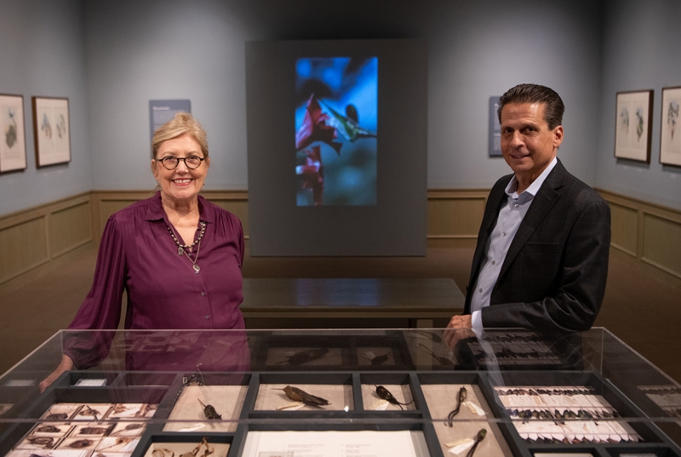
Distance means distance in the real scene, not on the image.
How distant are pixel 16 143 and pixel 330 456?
778cm

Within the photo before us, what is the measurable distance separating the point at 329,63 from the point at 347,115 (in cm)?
82

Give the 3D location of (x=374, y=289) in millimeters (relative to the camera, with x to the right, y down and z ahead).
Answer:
(288, 512, 5434)

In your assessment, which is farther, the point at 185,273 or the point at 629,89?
the point at 629,89

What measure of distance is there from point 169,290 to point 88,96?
8875 mm

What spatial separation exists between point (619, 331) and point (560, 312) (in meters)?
4.35

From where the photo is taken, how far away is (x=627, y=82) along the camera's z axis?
9.13 m

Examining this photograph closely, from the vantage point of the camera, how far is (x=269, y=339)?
210 centimetres

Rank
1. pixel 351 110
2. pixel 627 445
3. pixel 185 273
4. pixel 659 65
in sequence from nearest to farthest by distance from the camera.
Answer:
pixel 627 445 < pixel 185 273 < pixel 659 65 < pixel 351 110

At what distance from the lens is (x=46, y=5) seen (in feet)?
29.1

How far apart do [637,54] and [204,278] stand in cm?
822

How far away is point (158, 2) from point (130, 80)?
128 cm

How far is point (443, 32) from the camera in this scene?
33.0 feet

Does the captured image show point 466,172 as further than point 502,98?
Yes

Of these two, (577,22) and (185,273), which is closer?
(185,273)

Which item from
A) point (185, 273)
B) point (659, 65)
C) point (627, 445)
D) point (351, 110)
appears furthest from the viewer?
point (351, 110)

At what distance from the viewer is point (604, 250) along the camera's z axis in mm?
2277

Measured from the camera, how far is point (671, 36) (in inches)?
310

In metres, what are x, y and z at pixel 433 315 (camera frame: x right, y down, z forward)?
(0.70, 0.65, 4.87)

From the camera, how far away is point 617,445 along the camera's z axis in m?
1.55

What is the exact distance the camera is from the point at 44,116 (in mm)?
8750

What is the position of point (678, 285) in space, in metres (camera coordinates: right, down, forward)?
(3.97, 0.67, 7.62)

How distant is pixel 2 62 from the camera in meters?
7.75
